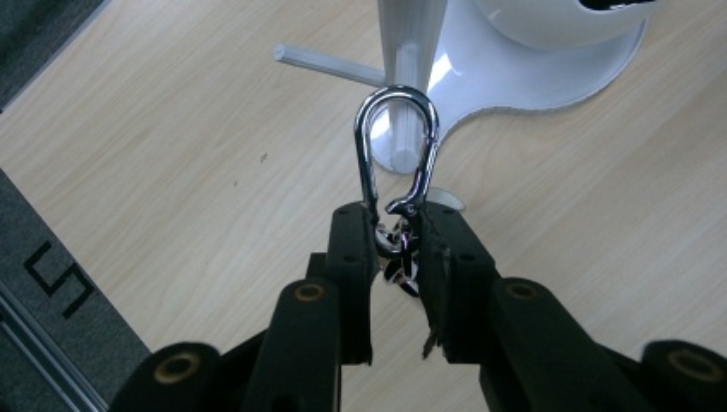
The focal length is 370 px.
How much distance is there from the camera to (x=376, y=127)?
0.299m

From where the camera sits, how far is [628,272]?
288mm

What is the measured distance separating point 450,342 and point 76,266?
128.7 centimetres

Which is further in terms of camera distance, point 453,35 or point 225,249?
point 225,249

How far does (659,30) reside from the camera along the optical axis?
0.294 metres

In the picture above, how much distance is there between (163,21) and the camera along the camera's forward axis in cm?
33.1

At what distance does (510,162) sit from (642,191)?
0.104 metres

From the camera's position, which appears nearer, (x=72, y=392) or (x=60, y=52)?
(x=60, y=52)

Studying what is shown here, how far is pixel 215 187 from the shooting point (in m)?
0.321

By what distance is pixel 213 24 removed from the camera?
1.073ft

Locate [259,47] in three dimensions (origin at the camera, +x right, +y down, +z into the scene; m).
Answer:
(-0.090, -0.138, 0.322)

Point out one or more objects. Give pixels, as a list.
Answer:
- carabiner (395,155)

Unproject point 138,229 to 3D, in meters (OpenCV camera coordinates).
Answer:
(-0.199, 0.020, 0.326)

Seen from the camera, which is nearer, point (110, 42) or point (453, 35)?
point (453, 35)

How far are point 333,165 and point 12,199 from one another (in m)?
1.252

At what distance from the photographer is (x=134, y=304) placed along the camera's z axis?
32.5cm

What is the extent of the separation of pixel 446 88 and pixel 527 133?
7.5cm

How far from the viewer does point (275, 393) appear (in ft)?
0.161
